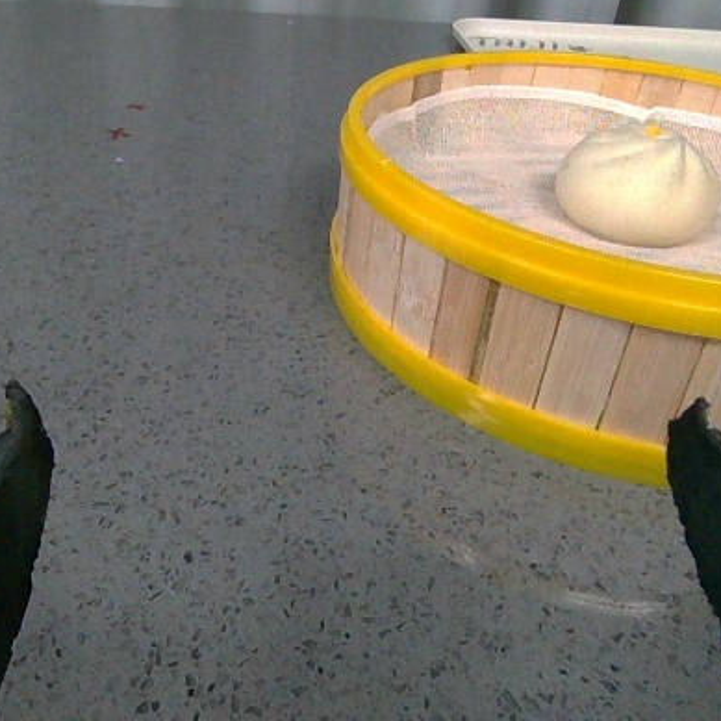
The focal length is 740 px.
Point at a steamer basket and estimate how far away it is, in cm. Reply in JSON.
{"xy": [566, 349], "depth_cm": 20.0}
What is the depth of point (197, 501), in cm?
19.9
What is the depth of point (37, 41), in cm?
59.8
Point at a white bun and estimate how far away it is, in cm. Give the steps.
Location: (634, 184)
Opposite edges: (564, 159), (715, 210)
Span in the image = sqrt((715 - 564)^2 + (210 - 159)^2) = 159 px
Actual span ≈ 5.8 cm
Distance from the camera = focal length * actual span / span in the image = 740 * 5.8 / 159 = 27.0 cm
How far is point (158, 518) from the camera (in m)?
0.193
